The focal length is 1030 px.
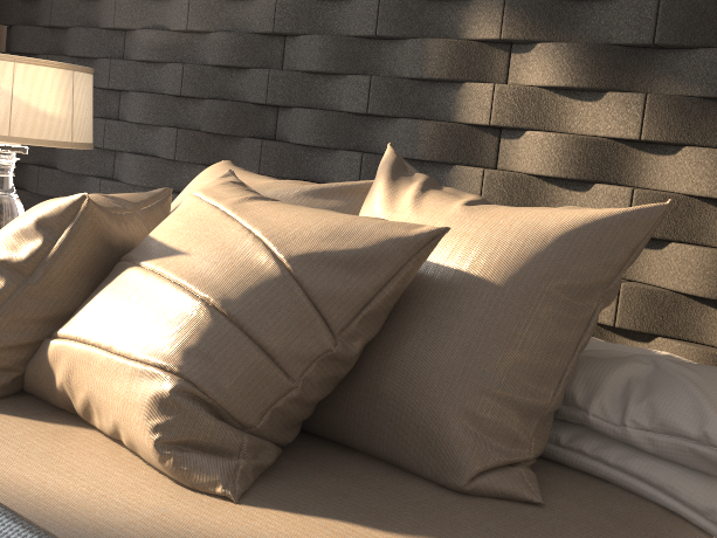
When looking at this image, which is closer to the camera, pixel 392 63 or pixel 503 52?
pixel 503 52

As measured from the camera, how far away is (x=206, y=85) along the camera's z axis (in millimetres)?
3147

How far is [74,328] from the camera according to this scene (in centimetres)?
168

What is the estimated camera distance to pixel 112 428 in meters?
1.57

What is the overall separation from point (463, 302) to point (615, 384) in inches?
12.7

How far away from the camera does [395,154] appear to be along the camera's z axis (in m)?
2.02

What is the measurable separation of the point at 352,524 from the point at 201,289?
0.42 metres

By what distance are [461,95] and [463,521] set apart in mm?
1300

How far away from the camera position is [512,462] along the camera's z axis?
5.13 ft

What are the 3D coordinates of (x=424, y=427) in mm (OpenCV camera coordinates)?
(100, 241, 1562)

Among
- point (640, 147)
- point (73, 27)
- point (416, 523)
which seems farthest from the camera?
point (73, 27)

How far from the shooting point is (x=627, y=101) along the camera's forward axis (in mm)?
2129

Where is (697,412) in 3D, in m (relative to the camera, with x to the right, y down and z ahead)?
(0.53, 0.23, 1.58)

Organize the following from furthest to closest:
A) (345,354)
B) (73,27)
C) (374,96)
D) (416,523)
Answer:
1. (73,27)
2. (374,96)
3. (345,354)
4. (416,523)

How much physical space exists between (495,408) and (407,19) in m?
1.32

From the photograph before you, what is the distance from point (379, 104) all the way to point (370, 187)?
621mm

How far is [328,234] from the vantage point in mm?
1578

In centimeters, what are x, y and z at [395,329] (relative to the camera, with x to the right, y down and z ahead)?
(6, 10, 164)

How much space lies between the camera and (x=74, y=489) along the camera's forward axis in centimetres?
142

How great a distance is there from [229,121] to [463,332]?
1644 millimetres

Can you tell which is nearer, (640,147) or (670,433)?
(670,433)

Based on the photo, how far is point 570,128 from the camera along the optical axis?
227cm

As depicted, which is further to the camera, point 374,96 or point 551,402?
point 374,96
